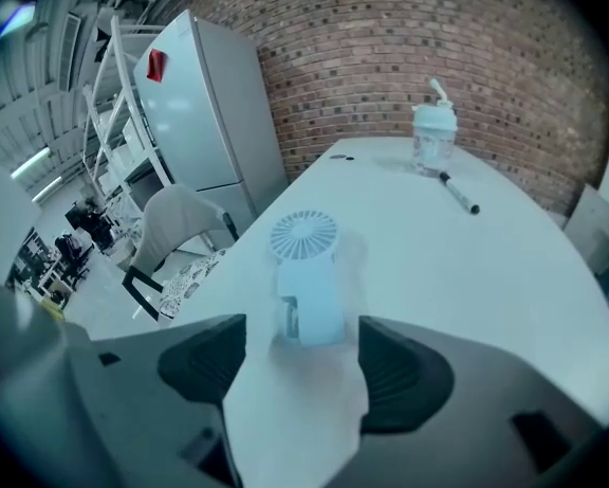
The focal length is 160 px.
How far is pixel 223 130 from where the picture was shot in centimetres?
55.1

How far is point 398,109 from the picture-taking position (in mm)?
705

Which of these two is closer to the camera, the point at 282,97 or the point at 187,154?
the point at 187,154

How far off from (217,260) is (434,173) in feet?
2.70

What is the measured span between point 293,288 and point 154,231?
0.86 metres

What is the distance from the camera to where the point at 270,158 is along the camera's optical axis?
37.13 inches

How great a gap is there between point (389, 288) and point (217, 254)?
76.0 cm

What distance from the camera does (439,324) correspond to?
10.3 centimetres

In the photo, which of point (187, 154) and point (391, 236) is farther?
point (187, 154)

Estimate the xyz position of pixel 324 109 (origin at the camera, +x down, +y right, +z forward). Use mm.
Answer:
(-870, 129, 840)

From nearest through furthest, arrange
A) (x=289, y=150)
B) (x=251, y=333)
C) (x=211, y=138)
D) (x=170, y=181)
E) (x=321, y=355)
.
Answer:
(x=321, y=355)
(x=251, y=333)
(x=211, y=138)
(x=170, y=181)
(x=289, y=150)

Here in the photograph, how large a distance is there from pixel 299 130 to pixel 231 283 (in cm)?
116.7

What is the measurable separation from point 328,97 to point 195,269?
124.2 cm

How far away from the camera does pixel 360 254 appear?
0.582 ft

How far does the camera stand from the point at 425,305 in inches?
4.66

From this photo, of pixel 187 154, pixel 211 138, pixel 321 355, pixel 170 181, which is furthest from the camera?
pixel 170 181

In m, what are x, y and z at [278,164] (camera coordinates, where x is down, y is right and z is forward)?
(-0.570, -0.186, 1.062)

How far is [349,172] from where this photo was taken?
372 millimetres

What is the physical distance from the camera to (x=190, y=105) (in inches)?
18.13

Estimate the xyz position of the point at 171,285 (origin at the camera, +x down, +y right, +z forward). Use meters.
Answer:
(0.194, -0.603, 0.594)

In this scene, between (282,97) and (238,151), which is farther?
(282,97)

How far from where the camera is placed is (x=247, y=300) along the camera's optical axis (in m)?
0.16

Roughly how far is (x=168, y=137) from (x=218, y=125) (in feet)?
1.24
